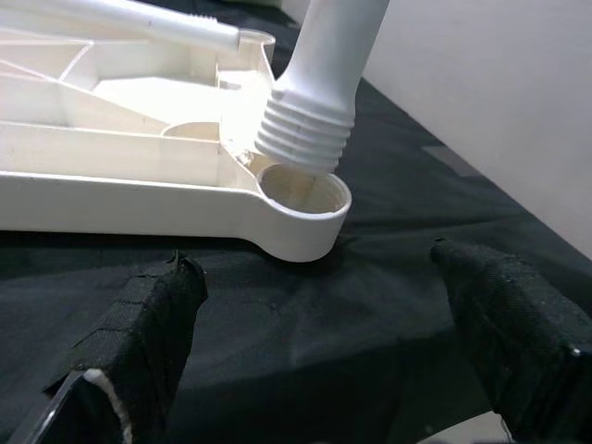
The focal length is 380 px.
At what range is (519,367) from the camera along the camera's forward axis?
2.72 inches

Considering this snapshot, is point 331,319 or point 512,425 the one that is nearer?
point 512,425

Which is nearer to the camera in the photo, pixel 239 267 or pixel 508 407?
pixel 508 407

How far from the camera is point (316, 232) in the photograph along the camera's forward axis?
0.193m

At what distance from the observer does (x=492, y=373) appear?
0.250 feet

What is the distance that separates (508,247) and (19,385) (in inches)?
11.59

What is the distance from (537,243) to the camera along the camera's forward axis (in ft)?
0.978

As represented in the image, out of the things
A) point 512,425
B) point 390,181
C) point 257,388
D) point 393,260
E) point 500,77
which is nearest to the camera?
point 512,425

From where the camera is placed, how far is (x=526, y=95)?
0.450 m

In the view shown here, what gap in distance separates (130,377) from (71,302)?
0.114 m

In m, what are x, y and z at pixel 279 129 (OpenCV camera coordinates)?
(-0.009, -0.046, 0.185)

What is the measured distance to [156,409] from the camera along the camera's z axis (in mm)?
74

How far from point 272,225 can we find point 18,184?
112 millimetres

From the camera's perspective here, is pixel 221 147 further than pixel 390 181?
No

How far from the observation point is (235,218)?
19.2 centimetres

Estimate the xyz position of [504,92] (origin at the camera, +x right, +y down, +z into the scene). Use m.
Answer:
(0.259, -0.163, 0.473)

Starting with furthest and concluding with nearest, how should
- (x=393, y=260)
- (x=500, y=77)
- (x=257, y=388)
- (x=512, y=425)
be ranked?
(x=500, y=77)
(x=393, y=260)
(x=257, y=388)
(x=512, y=425)

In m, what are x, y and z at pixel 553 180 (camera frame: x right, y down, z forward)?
(0.290, -0.047, 0.428)

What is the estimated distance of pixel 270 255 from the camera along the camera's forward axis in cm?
20.4

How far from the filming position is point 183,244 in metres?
0.196

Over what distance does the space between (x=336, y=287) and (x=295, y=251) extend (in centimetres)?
2.8

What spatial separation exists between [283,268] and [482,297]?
0.426 ft

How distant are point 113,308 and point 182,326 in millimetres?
18
